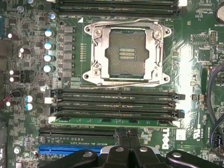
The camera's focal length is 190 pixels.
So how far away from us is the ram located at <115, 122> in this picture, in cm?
around 21.5 cm
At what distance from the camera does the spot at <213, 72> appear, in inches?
around 8.3 in
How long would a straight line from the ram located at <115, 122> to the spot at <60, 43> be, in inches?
around 4.4 in
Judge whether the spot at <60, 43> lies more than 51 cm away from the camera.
nope
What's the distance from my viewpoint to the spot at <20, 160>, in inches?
around 9.6 in
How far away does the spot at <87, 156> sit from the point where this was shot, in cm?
around 9.7 cm
